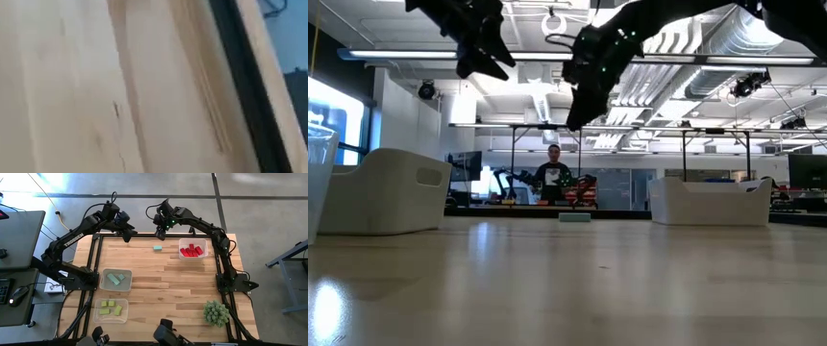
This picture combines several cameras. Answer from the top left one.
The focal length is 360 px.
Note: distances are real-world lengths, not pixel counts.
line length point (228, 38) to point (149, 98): 8.9 centimetres
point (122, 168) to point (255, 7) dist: 19.2 centimetres
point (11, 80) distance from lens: 33.2 centimetres
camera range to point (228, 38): 32.9 centimetres
